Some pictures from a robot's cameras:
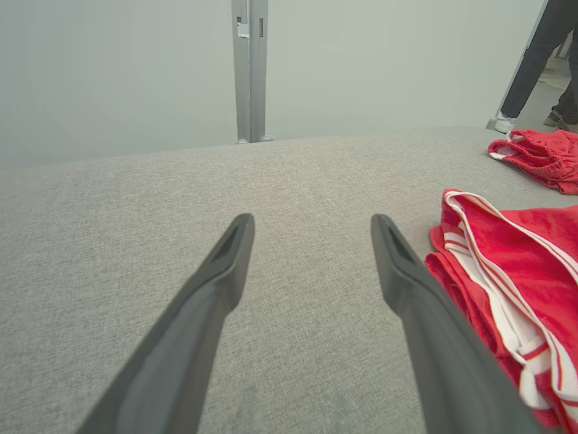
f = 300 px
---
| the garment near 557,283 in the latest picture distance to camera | 19.3 cm |
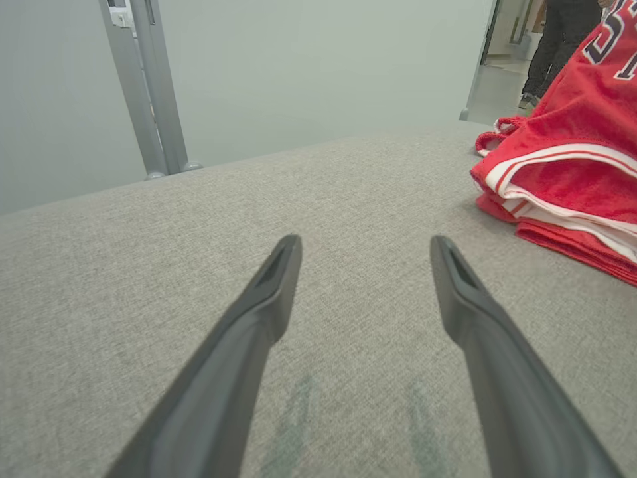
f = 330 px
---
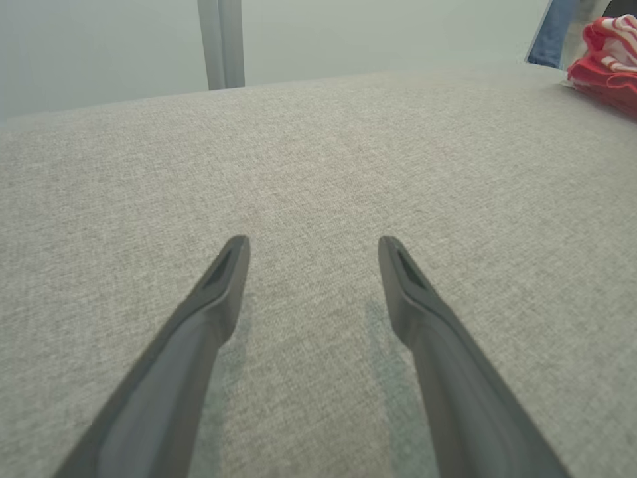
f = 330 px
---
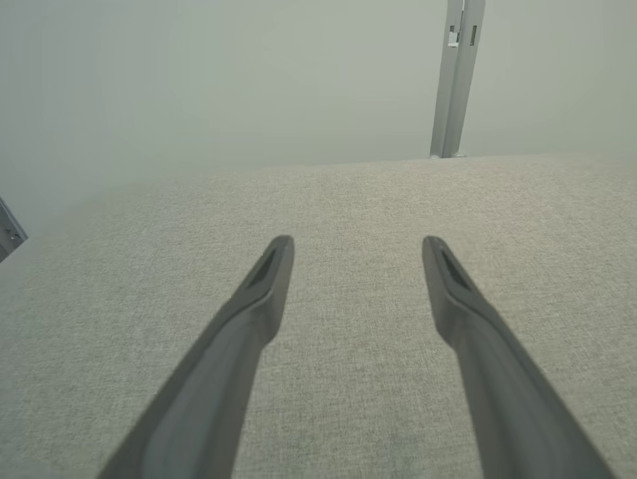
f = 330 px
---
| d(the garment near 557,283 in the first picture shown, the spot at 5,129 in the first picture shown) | 81.3 cm |
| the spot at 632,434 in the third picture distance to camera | 10.0 cm |
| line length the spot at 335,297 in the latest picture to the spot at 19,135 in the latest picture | 79.5 cm |
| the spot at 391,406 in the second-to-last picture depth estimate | 9.7 cm |
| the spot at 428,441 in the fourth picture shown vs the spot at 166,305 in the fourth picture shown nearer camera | The spot at 428,441 in the fourth picture shown |
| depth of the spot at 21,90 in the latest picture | 61.6 cm |
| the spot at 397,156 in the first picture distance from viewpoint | 39.8 cm |
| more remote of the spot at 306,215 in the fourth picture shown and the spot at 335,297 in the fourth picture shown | The spot at 306,215 in the fourth picture shown |
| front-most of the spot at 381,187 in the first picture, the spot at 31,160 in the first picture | The spot at 381,187 in the first picture |
